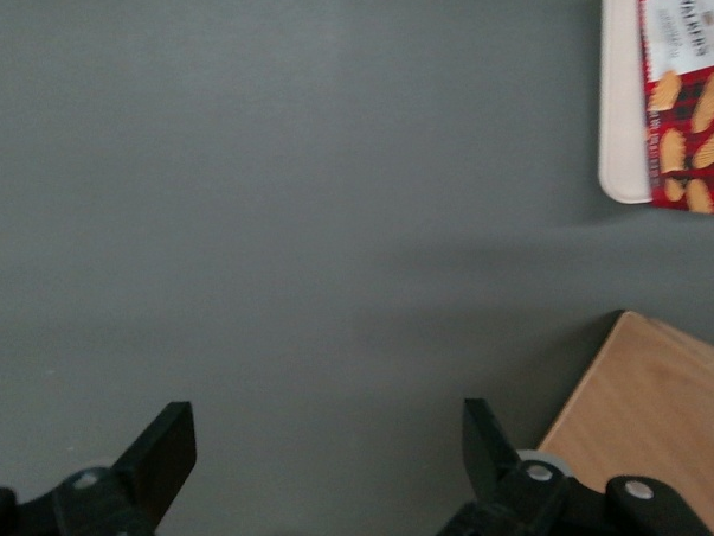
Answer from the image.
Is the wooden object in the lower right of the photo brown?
Yes, it is brown.
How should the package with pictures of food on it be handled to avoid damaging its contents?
Grip it gently, without crushing it.
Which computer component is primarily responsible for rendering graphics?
The graphics processing unit (GPU)
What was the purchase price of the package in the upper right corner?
The photo does not show what the package cost.
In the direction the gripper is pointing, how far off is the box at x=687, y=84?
0.263 m.
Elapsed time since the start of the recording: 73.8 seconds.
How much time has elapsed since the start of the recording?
73.8 seconds
